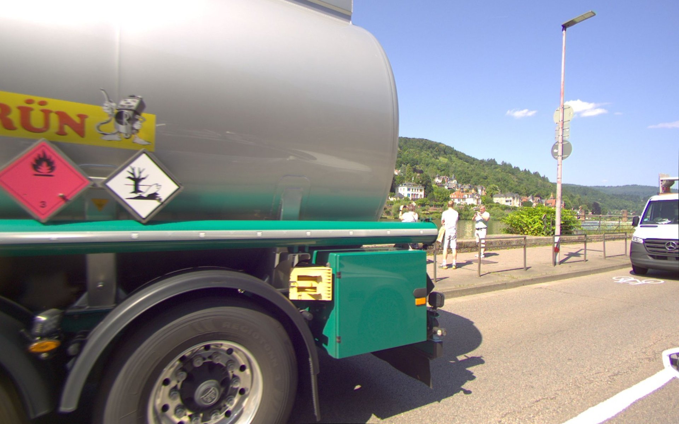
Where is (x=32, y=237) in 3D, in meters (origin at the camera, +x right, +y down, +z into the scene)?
(-1.31, 0.09, 1.48)

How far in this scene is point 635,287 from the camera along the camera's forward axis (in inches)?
293

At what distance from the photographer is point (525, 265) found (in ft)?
31.2

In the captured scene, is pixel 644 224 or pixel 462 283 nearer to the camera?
pixel 462 283

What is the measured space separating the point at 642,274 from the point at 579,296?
13.4ft

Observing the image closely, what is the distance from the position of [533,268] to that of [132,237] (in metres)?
9.67

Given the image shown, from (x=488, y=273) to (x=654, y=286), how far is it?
3317 mm

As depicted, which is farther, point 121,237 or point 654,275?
point 654,275

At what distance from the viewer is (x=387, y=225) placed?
251 centimetres

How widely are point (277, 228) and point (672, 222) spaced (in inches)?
462

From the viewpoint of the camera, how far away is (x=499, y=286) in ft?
25.0

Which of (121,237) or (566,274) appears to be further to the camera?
(566,274)

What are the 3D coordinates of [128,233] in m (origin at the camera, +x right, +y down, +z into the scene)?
(-1.03, 0.09, 1.68)

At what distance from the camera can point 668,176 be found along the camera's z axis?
11891 millimetres

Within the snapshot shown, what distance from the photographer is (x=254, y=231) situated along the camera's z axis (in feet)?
6.60

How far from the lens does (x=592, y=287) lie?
7595 millimetres

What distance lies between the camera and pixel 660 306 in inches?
232

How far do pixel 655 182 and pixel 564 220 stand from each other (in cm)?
915

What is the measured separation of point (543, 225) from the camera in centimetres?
2014

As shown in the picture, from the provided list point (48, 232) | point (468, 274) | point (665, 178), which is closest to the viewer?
point (48, 232)

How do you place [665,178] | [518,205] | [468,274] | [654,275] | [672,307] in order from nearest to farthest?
[672,307]
[468,274]
[654,275]
[665,178]
[518,205]

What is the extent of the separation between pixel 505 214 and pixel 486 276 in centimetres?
1539

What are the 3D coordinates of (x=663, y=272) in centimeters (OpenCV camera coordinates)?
(871, 150, 944)
